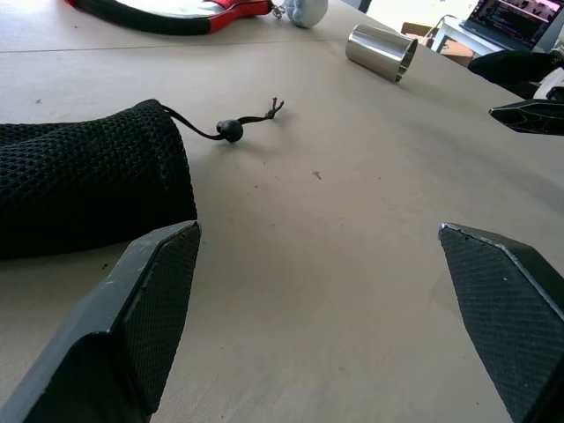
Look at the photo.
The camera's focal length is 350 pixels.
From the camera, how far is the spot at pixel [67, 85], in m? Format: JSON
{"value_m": 0.226}

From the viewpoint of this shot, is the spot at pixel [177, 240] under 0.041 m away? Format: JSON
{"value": false}

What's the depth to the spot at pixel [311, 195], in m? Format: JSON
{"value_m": 0.217}

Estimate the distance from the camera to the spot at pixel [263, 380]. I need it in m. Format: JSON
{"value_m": 0.131}

